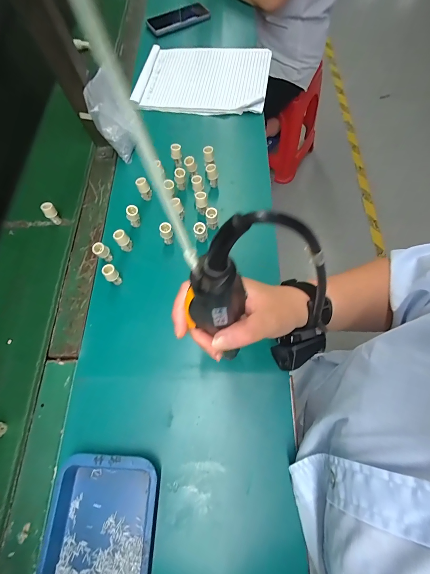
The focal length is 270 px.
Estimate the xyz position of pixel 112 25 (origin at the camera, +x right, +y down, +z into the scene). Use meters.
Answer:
(-0.296, -0.755, 0.774)

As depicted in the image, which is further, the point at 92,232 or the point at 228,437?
the point at 92,232

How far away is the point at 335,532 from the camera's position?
0.654ft

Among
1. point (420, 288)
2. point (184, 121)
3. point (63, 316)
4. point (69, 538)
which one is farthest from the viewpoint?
point (184, 121)

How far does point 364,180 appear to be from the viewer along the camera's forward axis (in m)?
1.339

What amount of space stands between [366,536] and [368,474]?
1.41 inches

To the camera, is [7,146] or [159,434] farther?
[7,146]

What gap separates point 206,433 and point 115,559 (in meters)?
0.160

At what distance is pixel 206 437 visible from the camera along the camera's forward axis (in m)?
0.352

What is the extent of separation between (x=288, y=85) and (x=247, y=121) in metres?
0.548

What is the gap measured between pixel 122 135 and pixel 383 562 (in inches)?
25.30

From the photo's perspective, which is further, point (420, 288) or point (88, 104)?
point (88, 104)

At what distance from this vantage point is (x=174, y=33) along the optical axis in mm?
688

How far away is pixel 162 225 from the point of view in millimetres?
432

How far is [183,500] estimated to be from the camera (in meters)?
0.328

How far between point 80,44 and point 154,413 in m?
0.916

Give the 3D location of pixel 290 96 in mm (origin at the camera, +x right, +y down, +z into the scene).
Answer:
(280, -712, 997)

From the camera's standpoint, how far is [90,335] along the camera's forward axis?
0.408 metres

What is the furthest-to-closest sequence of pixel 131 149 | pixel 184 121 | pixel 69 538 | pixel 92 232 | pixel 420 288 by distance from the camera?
pixel 184 121 → pixel 131 149 → pixel 92 232 → pixel 69 538 → pixel 420 288

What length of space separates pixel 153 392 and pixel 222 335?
0.715 feet

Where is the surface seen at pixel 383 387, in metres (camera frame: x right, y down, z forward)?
(0.135, 0.081, 0.214)

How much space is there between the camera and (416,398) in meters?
0.189

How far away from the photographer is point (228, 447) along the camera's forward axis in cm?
34.8
